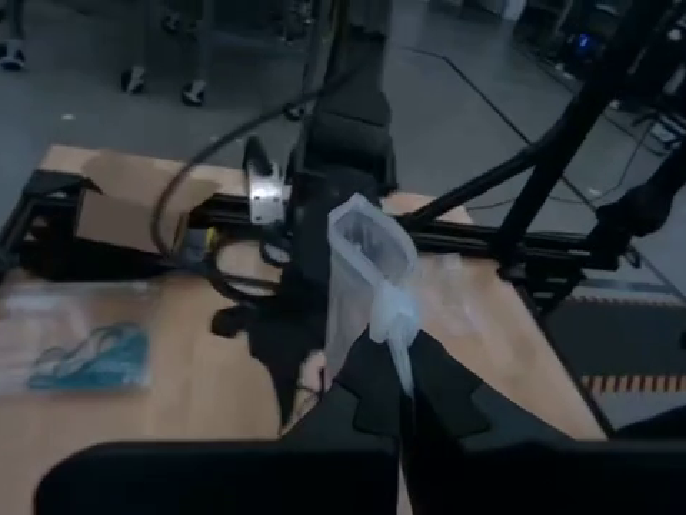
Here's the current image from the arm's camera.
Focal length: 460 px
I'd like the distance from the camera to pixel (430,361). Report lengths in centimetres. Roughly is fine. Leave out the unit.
8
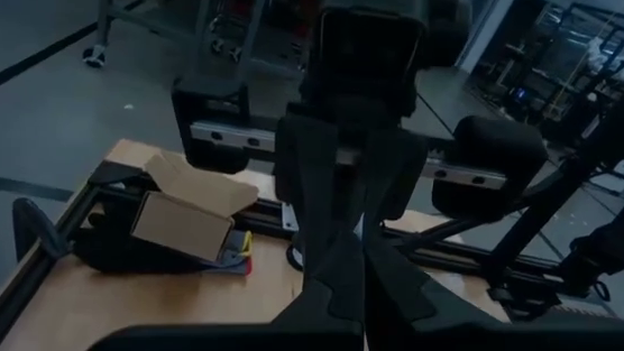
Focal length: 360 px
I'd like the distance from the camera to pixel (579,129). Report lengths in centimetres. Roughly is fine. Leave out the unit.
470
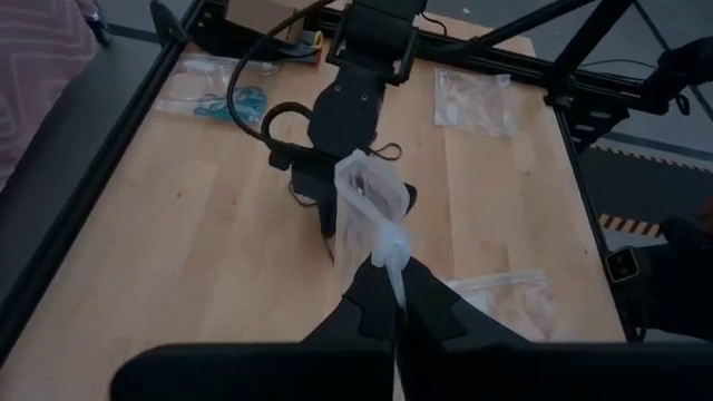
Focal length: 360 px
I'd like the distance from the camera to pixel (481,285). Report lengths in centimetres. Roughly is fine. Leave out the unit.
49
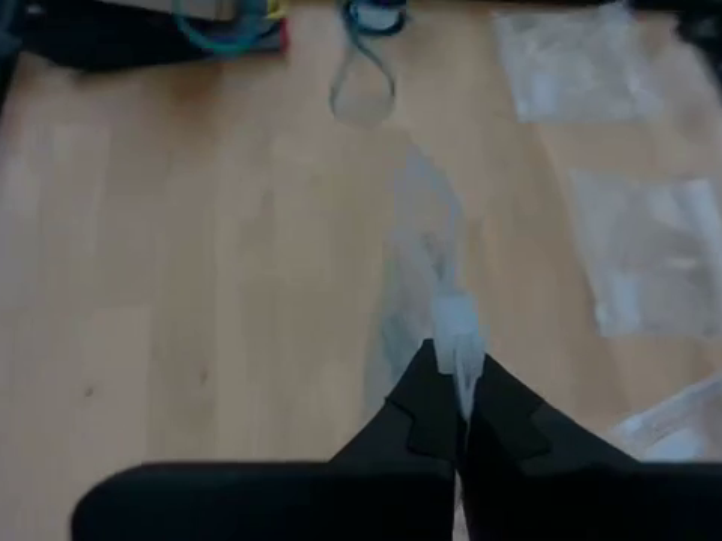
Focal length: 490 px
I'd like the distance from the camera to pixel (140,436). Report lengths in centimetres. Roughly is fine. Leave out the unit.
32
